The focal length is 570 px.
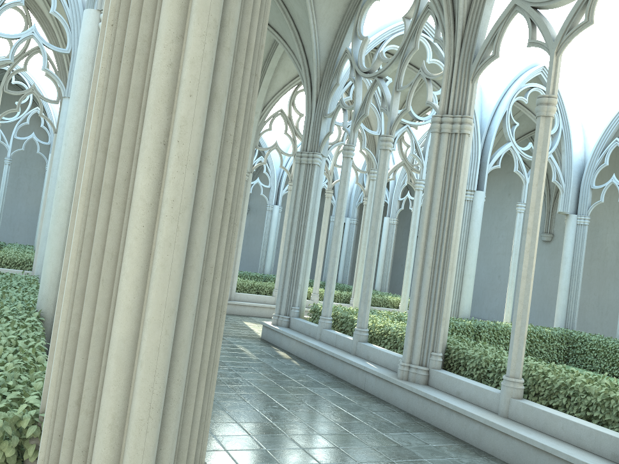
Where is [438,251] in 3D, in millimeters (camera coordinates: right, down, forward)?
(1769, 268, 7777)

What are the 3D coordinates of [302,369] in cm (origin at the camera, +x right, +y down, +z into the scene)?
(-11, 227, 935)

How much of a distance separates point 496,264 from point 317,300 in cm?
1017

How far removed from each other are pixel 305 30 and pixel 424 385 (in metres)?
7.69

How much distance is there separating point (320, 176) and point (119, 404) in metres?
10.2

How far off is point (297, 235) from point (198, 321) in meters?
9.47

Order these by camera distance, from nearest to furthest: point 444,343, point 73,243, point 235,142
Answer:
point 73,243 < point 235,142 < point 444,343

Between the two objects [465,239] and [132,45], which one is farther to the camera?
[465,239]

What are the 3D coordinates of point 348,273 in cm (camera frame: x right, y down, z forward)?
(183, 195, 2679)

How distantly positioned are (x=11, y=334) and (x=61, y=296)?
2.27 metres

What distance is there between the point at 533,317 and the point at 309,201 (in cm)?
1382

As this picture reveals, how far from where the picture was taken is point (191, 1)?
234cm

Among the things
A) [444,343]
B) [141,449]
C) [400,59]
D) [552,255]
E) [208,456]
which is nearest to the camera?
[141,449]

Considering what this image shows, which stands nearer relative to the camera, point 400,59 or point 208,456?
point 208,456

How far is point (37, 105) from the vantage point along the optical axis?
24.6 meters

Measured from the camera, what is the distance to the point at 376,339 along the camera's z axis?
973 cm

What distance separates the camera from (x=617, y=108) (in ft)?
56.0

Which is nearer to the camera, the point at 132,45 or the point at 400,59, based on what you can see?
the point at 132,45

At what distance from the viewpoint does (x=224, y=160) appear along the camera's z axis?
2526 millimetres

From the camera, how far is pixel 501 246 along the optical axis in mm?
23948

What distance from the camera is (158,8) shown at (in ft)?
7.74

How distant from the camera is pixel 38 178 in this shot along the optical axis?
25.5 meters

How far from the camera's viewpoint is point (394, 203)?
24.0m
